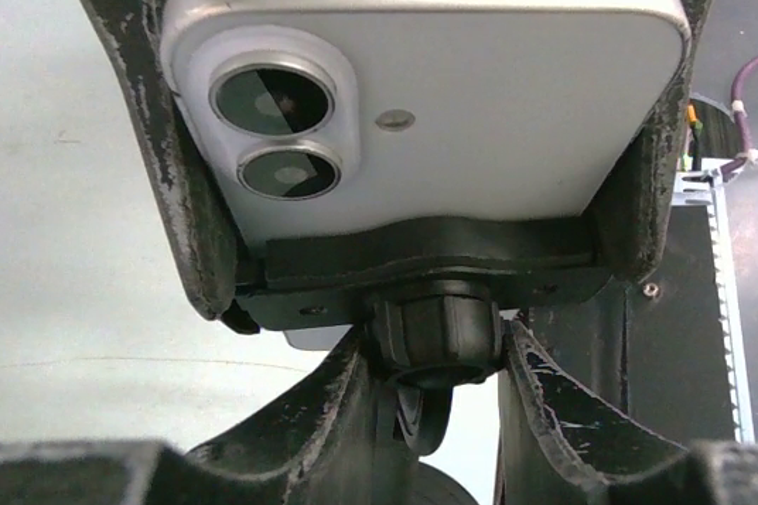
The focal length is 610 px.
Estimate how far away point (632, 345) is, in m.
0.369
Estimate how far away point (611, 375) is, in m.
0.363
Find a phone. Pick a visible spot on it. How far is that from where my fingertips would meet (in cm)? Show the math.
Where the fingertips would meet: pixel (444, 331), depth ≈ 14.9 cm
Phone: pixel (402, 91), depth ≈ 8.4 cm
Forward = object depth - fingertip depth = 8.4 - 14.9 = -6.5 cm
Right of the fingertips ≈ -0.5 cm
Down from the fingertips ≈ -4.1 cm
Distance = sqrt(forward^2 + right^2 + down^2) = sqrt((-6.5)^2 + (-0.5)^2 + (-4.1)^2) = 7.7 cm
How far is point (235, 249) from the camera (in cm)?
11.2
